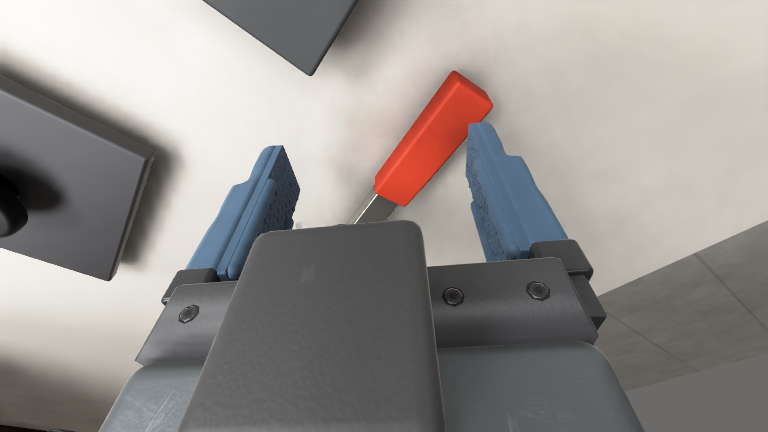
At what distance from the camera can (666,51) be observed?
0.16 meters

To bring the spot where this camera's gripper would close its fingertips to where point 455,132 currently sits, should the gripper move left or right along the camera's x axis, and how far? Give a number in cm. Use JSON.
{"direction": "right", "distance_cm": 4.1}

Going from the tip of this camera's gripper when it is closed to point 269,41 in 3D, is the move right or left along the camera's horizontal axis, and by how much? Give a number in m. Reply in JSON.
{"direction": "left", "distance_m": 0.043}

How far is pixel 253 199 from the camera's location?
12.1cm

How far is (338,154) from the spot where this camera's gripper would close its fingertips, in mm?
49

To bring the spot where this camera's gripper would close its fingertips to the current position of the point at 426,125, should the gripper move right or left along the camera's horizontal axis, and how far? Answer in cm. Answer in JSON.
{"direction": "right", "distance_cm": 2.5}

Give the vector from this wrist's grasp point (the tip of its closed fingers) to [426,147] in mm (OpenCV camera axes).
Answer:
(26, -10, 17)

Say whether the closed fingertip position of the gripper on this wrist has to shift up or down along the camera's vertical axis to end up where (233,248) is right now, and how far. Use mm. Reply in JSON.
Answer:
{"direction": "down", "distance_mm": 38}

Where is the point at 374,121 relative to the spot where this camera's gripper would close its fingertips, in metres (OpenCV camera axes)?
(-0.002, -0.026, 0.026)

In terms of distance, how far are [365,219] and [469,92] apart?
104 mm

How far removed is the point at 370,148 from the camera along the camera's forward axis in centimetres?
19.4

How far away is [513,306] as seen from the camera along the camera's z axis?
6.5 cm

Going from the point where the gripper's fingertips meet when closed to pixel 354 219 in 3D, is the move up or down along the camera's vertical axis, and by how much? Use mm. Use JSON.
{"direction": "down", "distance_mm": 30}

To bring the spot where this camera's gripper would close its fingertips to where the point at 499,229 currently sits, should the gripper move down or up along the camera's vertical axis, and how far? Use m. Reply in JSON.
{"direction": "down", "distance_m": 0.032}

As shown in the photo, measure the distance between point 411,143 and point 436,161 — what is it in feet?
0.06

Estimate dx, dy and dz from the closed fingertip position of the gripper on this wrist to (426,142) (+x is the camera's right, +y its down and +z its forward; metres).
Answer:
(0.026, -0.012, 0.015)

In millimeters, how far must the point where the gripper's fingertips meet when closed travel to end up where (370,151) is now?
42

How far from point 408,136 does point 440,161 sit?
0.02 metres

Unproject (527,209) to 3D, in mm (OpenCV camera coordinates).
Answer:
(44, -2, 98)

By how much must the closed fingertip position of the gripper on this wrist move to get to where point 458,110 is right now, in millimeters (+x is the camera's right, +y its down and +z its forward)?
(40, -25, 3)
